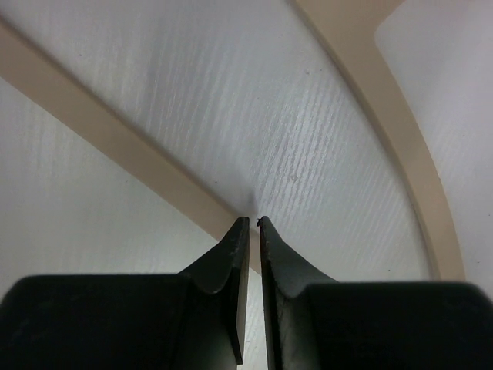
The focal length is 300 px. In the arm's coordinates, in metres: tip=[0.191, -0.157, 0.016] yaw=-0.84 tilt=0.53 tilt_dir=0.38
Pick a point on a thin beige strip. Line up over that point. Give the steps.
Thin beige strip: at (26, 67)
Going straight down, the gripper lands at: (250, 218)
Gap right in the picture ≈ -0.085 m
Gap up in the picture ≈ 0.074 m
Picture right, in the arm's axes = (cos(yaw), sin(yaw)) = (cos(-0.84), sin(-0.84)) = (0.667, -0.745)
Picture up, in the arm's axes = (-sin(yaw), cos(yaw)) = (0.745, 0.667)
Move = gap right × picture right + gap up × picture up = -0.085 × (0.667, -0.745) + 0.074 × (0.745, 0.667) = (-0.002, 0.113) m
Goal = tip + move = (0.191, -0.157) + (-0.002, 0.113) = (0.189, -0.044) m
Length of the move = √((-0.002)² + 0.113²) = 0.113 m
Already lined up (within 0.02 m)? 0.113 ≥ 0.02, so no
